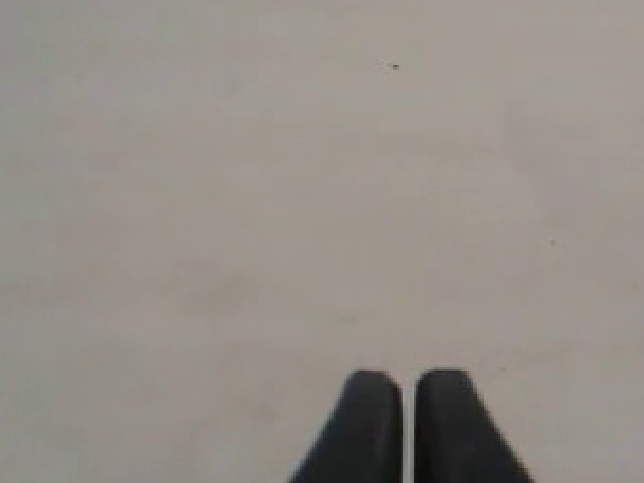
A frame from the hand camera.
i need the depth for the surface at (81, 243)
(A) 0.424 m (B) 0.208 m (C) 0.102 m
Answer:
A
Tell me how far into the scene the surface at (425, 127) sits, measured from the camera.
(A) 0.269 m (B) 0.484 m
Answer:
B
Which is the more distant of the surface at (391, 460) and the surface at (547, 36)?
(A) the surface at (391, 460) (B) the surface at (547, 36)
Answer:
B
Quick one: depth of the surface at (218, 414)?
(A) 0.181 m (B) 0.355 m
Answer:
B
